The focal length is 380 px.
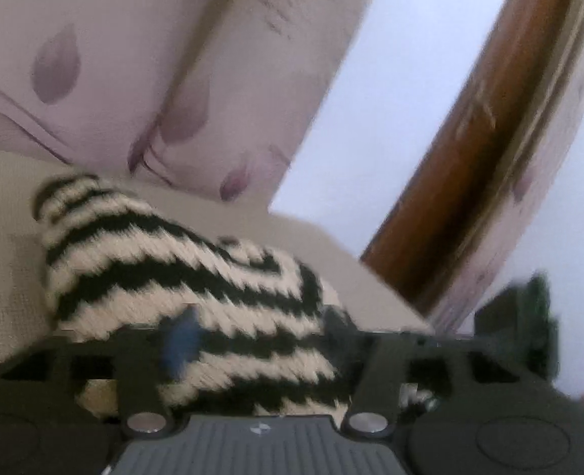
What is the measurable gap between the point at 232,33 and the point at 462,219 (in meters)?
1.097

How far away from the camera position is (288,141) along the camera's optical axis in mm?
558

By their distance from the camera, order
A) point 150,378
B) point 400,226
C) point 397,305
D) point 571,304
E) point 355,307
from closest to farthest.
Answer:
point 150,378 < point 355,307 < point 397,305 < point 400,226 < point 571,304

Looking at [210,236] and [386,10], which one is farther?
[386,10]

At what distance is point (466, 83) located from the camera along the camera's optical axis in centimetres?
79.9

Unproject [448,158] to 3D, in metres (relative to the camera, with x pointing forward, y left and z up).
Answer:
(0.946, -0.431, 0.209)

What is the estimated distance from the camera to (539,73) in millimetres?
1031

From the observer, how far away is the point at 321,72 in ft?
1.643

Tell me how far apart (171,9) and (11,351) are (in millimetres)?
364

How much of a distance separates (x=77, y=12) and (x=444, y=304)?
4.446 ft

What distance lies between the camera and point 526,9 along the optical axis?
0.786m

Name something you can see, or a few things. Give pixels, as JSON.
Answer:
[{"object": "black-and-cream striped knit garment", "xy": [163, 270]}]

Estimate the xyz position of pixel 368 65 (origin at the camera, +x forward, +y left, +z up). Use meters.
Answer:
(0.580, -0.135, 0.289)

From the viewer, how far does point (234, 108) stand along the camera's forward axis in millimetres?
441

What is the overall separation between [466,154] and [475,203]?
271mm

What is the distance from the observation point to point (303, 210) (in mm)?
710

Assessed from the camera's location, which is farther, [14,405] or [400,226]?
[400,226]

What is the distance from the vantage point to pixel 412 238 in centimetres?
108.3
